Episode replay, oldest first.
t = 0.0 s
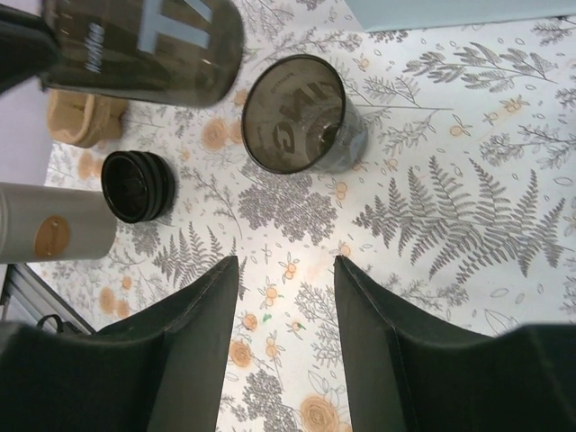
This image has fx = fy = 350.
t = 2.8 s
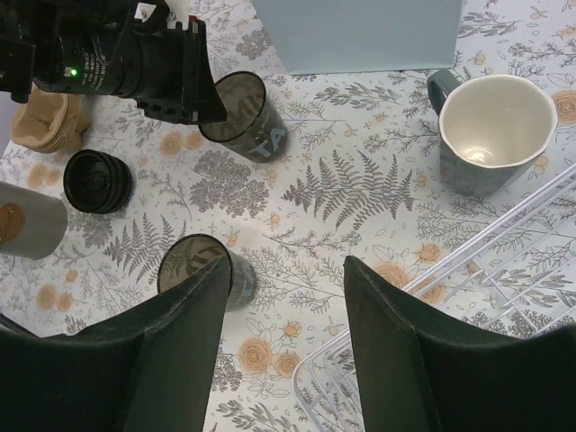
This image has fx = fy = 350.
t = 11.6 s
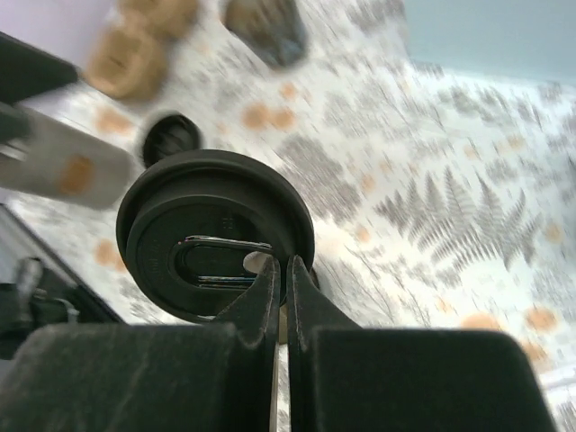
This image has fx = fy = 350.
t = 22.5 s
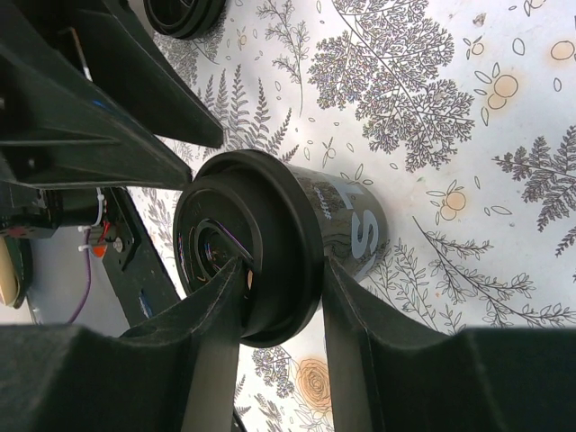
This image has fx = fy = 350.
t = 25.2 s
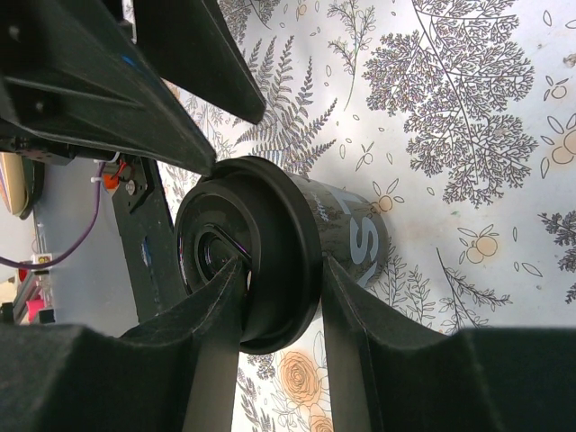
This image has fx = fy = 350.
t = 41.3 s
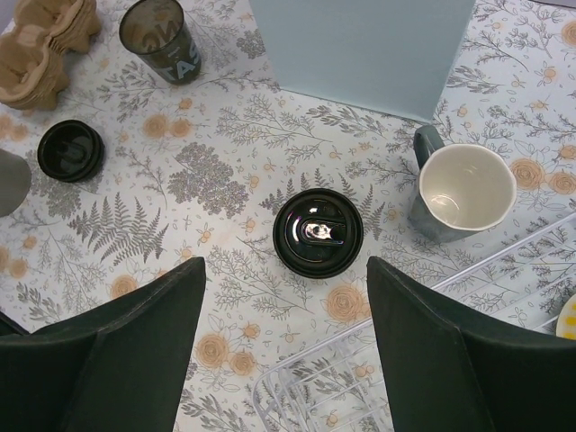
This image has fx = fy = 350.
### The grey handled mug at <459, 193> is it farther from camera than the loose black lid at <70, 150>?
No.

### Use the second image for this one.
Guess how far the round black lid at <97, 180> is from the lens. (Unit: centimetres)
About 51.2 cm.

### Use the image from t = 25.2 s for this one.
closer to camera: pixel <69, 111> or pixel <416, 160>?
Pixel <69, 111>.

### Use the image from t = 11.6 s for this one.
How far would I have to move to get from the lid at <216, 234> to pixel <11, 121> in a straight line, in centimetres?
About 19.1 cm.

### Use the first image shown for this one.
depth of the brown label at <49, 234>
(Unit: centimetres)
About 44.2 cm.

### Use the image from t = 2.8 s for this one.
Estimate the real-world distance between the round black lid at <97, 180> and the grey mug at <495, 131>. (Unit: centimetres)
About 50.5 cm.

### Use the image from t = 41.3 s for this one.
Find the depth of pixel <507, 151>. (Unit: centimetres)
About 42.7 cm.

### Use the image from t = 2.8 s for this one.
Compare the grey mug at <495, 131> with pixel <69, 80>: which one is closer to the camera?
Pixel <69, 80>.

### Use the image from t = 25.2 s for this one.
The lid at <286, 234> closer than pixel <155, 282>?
Yes.

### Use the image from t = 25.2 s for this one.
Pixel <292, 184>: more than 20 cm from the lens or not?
No.

